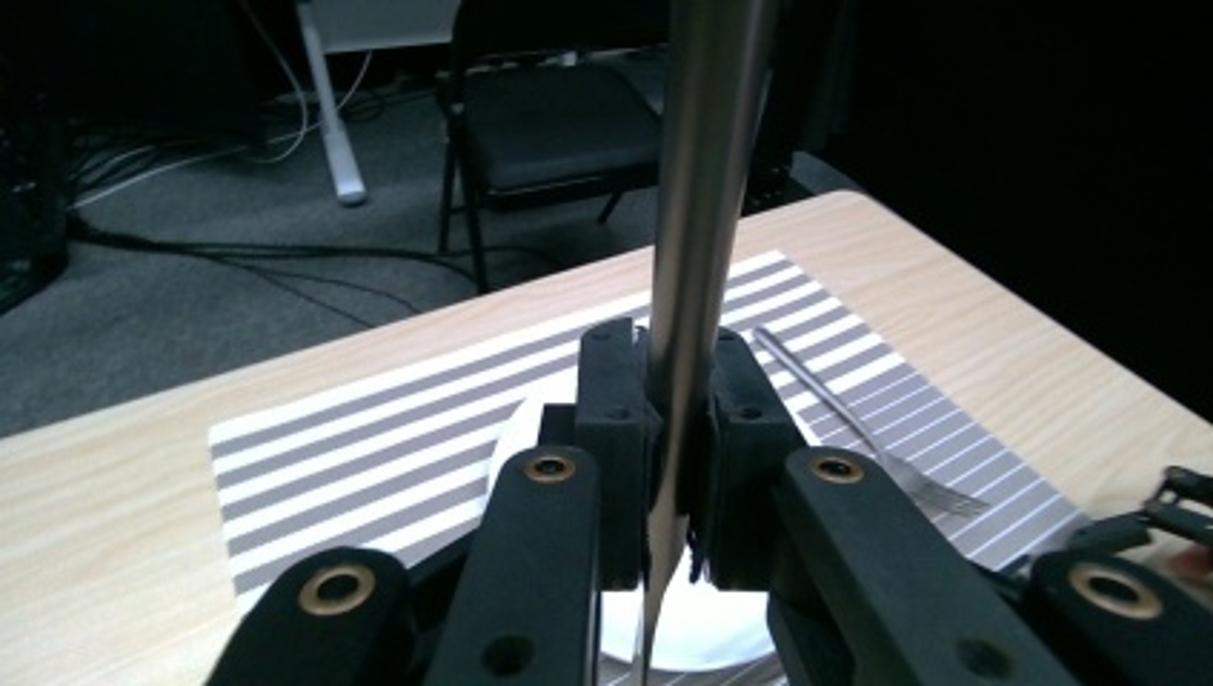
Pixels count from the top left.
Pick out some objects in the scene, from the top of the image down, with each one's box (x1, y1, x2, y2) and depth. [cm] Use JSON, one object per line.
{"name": "black folding chair", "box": [438, 0, 669, 292], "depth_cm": 111.9}
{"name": "striped placemat", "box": [209, 252, 1084, 612], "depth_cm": 37.0}
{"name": "silver fork", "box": [755, 326, 990, 517], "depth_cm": 38.1}
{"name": "white plate", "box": [489, 372, 772, 672], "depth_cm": 30.8}

